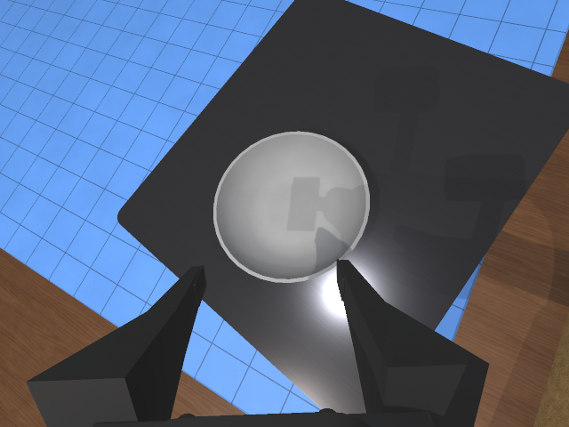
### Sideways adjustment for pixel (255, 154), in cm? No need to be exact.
left: 2 cm

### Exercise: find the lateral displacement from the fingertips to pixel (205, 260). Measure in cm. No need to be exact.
left: 7 cm

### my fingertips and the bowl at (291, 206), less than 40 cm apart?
yes

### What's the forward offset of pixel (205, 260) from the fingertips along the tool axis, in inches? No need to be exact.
about 6 in

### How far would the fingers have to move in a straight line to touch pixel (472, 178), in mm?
about 234 mm

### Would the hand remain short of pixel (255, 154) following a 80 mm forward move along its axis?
yes

